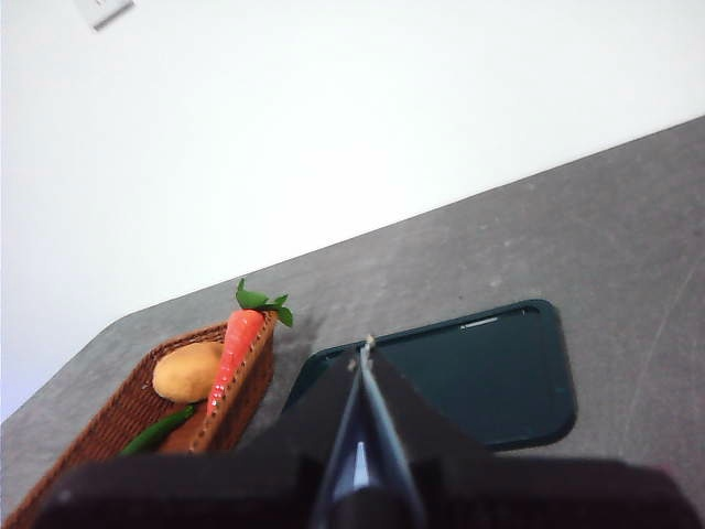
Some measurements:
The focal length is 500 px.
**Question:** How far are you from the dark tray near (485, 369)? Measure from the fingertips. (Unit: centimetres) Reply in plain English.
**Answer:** Distance from the claw tips to the dark tray near (485, 369) is estimated at 32.2 centimetres.

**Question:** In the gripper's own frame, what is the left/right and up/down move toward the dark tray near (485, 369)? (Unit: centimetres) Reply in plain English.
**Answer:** The alignment correction needed for the dark tray near (485, 369) in the gripper's own frame is 10.5 centimetres right and 16.5 centimetres down.

